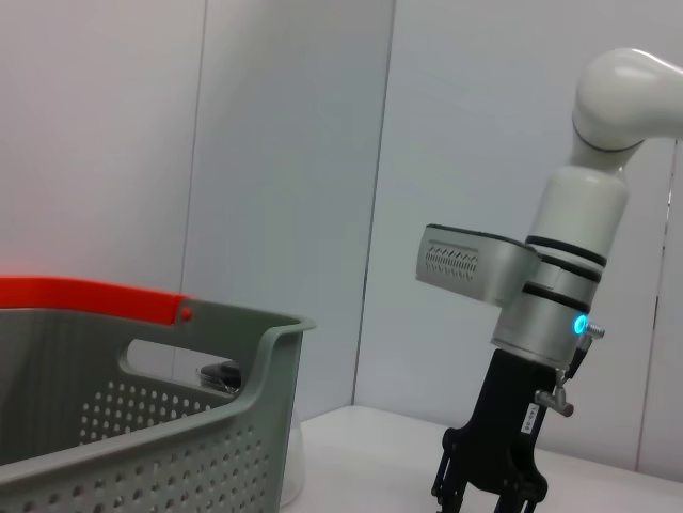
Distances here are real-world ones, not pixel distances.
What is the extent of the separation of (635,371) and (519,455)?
0.425 m

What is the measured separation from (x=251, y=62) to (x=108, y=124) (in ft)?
0.676

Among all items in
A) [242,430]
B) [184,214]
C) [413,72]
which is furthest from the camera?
[413,72]

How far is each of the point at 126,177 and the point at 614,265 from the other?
61.0cm

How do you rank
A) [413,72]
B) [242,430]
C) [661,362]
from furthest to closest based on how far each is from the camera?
[413,72] → [661,362] → [242,430]

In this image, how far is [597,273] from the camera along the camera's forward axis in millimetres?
482

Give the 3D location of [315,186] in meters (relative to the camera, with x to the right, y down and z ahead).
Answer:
(-0.025, -0.097, 0.842)

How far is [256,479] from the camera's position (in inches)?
14.17

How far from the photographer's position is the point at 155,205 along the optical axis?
609mm

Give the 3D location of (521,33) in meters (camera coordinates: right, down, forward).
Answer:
(0.255, -0.312, 0.898)

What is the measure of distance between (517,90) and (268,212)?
1.307ft

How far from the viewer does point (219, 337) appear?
45.6 centimetres

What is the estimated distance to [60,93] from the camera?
0.514 m

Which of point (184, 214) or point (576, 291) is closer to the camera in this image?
point (576, 291)

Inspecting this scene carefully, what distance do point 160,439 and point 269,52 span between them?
55.1 cm

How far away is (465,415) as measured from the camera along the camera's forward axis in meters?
0.919

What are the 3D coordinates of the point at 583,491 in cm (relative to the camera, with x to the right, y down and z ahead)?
(27.2, 25.2, 71.9)

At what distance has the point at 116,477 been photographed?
0.262 meters

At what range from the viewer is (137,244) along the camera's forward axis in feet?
1.951

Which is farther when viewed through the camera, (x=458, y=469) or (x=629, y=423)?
(x=629, y=423)

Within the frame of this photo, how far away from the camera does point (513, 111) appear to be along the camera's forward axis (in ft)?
2.954

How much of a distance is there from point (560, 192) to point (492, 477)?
0.720 feet

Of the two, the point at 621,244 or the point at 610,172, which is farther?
the point at 621,244
